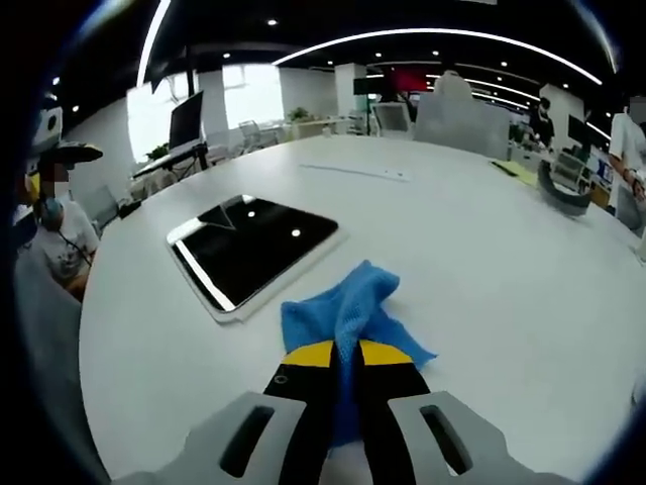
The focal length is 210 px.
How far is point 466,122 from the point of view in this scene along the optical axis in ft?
2.297

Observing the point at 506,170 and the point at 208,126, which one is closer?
the point at 506,170

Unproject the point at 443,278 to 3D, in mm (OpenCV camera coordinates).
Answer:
(92, 26, 166)

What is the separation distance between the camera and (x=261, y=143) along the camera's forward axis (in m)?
3.784

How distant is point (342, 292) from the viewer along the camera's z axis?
0.450ft

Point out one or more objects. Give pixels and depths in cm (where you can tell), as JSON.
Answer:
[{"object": "mirror", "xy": [252, 248]}, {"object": "blue cleaning cloth", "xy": [348, 311], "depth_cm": 11.8}]

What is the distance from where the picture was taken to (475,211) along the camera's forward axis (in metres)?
0.264

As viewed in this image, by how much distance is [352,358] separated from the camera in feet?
0.319

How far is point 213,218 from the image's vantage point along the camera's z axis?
28.4 cm

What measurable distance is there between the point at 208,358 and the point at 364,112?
451.3 cm

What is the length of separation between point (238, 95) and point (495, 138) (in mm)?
5174

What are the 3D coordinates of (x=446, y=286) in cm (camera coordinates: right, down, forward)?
(9.1, 3.2, 15.8)

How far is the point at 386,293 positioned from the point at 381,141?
0.818 m

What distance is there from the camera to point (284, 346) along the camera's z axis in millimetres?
127

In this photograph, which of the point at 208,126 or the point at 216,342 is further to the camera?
the point at 208,126

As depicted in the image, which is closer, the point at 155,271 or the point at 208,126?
the point at 155,271

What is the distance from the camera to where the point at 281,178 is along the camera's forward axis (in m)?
0.428

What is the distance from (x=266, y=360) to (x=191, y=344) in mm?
67
